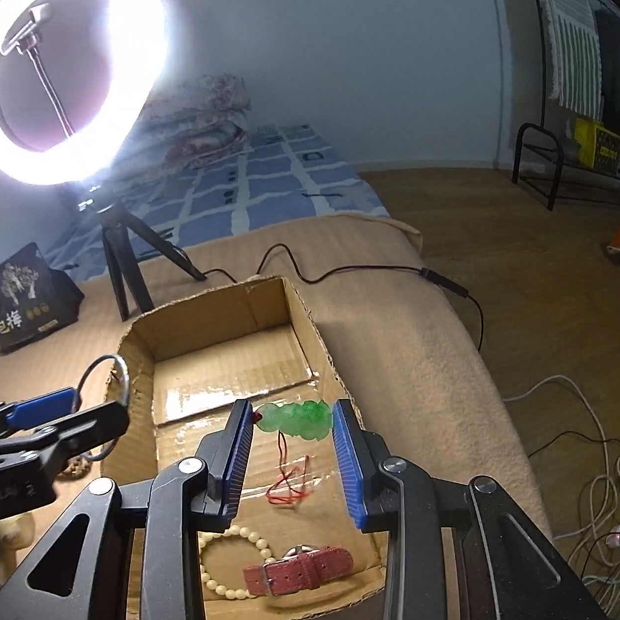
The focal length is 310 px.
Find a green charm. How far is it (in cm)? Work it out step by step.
Location: (308, 419)
Edges: (294, 402), (294, 436)
Span in the image = 436 - 402 = 34 px
Physical span: about 1.4 cm
Depth = focal length * physical span / span in the image = 310 * 1.4 / 34 = 12.8 cm
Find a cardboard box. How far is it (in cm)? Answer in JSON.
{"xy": [250, 340], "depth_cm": 30.3}
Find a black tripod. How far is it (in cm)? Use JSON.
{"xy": [115, 218], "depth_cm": 26.2}
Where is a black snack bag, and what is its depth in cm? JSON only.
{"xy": [41, 293], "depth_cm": 35.6}
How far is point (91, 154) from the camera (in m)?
0.199
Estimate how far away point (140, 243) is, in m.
0.565
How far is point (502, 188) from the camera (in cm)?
115.8
